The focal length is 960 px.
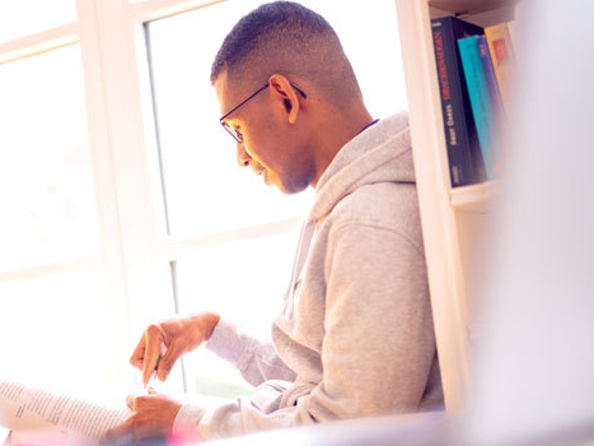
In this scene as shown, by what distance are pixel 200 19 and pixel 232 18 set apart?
0.09 meters

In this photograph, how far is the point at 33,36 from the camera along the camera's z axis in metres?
2.30

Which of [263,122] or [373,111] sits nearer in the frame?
[263,122]

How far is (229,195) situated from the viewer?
218 centimetres

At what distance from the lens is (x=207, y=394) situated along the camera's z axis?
2154 mm

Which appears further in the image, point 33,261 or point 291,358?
point 33,261

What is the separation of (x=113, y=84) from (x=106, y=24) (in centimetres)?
15

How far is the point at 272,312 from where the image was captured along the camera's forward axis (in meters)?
2.10

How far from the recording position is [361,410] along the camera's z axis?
119 cm

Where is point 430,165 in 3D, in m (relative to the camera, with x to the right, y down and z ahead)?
(0.17, -0.08, 1.26)

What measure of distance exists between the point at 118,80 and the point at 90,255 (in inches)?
16.0

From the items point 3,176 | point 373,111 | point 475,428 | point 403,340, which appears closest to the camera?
point 475,428

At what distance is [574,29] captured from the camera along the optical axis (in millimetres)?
442

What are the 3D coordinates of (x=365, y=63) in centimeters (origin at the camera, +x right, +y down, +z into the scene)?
(14, -34, 204)

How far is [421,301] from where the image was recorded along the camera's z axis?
4.15 ft

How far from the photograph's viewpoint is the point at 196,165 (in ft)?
7.28

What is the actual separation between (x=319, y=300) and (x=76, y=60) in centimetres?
125

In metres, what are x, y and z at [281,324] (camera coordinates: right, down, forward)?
(-0.02, 0.15, 1.44)

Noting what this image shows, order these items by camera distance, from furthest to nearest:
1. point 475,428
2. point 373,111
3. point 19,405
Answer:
point 373,111, point 19,405, point 475,428

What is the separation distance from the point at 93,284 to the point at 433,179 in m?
1.23

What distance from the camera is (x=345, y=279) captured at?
4.02 feet

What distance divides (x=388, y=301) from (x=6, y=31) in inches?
62.5
